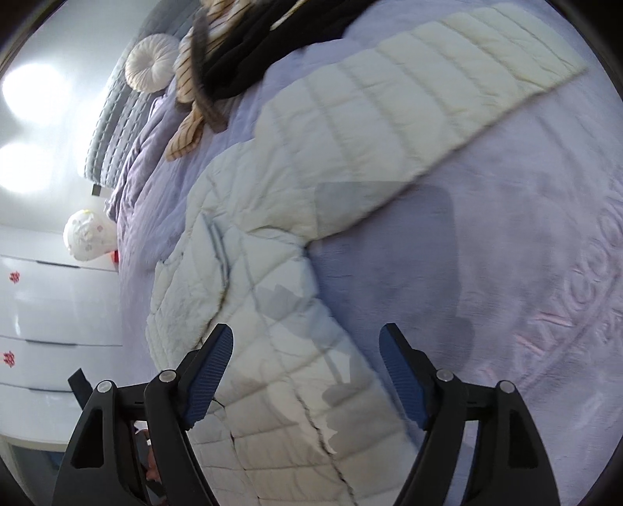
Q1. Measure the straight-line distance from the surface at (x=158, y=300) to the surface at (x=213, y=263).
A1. 29.2 centimeters.

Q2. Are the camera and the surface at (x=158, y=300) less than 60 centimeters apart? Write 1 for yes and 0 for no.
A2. 1

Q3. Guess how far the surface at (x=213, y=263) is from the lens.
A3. 24.8 centimeters.

